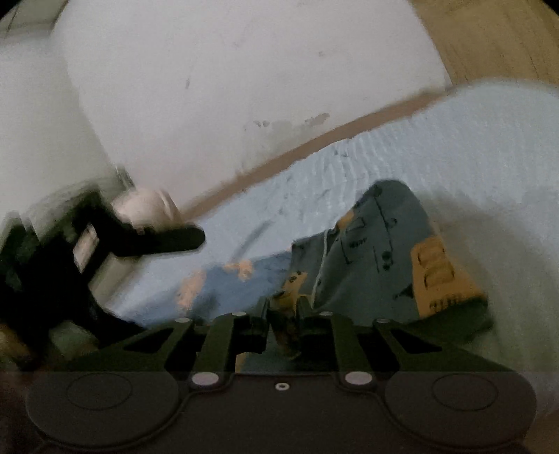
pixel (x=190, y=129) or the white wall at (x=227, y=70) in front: the white wall at (x=227, y=70)
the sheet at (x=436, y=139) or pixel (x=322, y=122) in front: the sheet at (x=436, y=139)
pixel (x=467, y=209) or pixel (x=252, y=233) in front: pixel (x=467, y=209)
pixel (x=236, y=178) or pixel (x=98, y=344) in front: pixel (x=98, y=344)
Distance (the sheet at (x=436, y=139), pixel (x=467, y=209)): 0.23m
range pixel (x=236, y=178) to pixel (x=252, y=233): 1.27m
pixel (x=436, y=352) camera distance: 0.06m
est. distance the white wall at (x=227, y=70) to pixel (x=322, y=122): 0.63m
